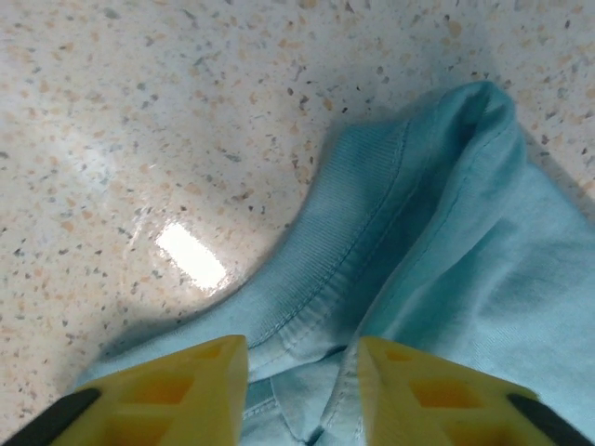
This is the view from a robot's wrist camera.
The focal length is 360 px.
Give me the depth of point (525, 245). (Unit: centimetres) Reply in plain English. The distance between the lens and point (525, 245) is 10.3 cm.
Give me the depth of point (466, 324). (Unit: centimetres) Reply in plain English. The range from the camera to point (466, 324) is 10.3 cm.
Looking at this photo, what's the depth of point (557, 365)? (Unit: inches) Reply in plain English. Point (557, 365) sits 4.2 in from the camera.
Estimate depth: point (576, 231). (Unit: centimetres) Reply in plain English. From where the picture was taken, point (576, 231) is about 10.1 cm away.
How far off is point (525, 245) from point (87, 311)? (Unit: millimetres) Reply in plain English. Point (525, 245) lies at a distance from point (87, 311) of about 149 mm.
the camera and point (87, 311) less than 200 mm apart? yes
